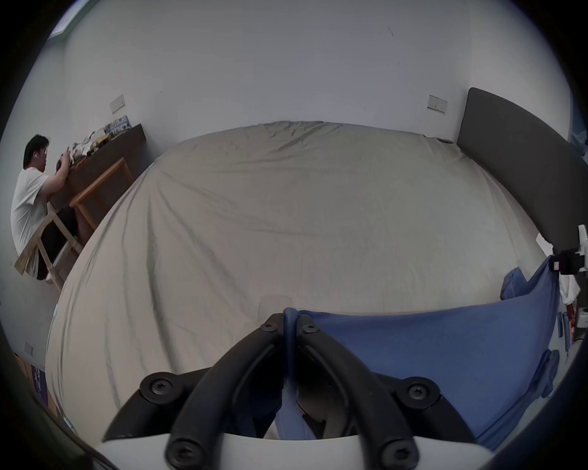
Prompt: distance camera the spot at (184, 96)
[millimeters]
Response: Around 729 mm.

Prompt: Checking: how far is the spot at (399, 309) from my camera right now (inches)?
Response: Approximately 9.0 in.

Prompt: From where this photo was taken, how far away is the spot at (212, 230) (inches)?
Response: About 14.2 in from the camera.

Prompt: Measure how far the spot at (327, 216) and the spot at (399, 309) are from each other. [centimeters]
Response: They're about 22.9 cm apart.

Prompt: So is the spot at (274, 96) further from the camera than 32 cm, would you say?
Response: Yes.

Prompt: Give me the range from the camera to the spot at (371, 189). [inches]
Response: The camera is 17.2 in from the spot at (371, 189).

